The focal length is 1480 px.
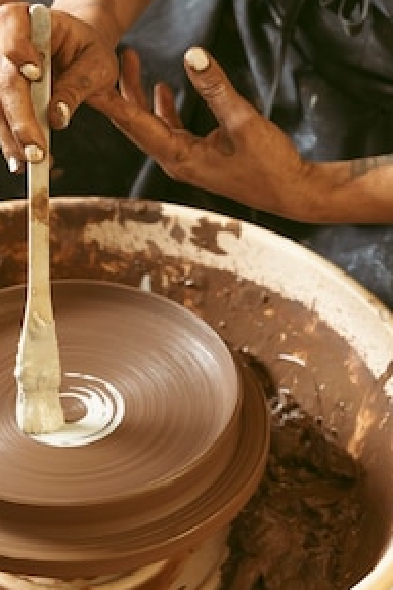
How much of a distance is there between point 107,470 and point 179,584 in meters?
0.17

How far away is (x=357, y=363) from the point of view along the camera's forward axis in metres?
1.59

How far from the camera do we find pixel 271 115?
1754mm

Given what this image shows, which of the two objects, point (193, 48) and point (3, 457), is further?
point (193, 48)

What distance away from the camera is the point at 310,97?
5.68 ft

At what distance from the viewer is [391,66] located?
5.47ft

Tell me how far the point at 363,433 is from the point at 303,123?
1.28ft

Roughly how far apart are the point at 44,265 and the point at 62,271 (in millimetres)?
324

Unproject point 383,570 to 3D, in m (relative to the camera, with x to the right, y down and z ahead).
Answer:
(0.16, 0.23, 1.25)

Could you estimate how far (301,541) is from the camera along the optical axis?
151 centimetres

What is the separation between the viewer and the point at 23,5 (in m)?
1.49

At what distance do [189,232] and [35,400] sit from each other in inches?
13.5

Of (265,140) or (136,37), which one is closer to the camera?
(265,140)

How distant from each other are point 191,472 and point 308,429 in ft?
1.03

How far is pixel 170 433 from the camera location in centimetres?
142

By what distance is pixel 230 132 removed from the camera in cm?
155

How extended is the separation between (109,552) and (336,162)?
54cm

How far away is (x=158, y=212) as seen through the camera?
167 cm

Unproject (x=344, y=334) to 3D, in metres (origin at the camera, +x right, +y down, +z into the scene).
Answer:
(0.16, 0.04, 1.60)

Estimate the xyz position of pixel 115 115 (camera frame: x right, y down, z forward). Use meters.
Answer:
(-0.09, -0.19, 1.58)
